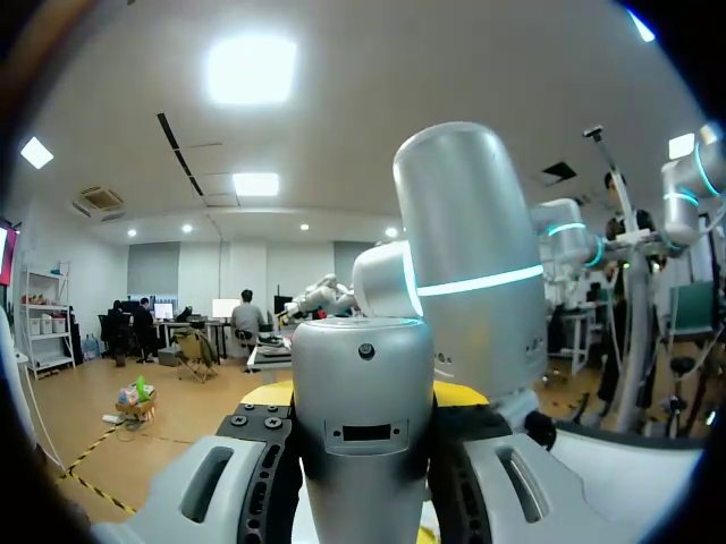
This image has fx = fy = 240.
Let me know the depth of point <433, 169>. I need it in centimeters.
13.6
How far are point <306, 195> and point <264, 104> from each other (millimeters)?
1896
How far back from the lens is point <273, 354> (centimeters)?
133.8
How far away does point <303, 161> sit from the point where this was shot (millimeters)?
2429
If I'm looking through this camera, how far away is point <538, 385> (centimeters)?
198.0
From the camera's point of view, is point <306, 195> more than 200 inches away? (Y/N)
N.
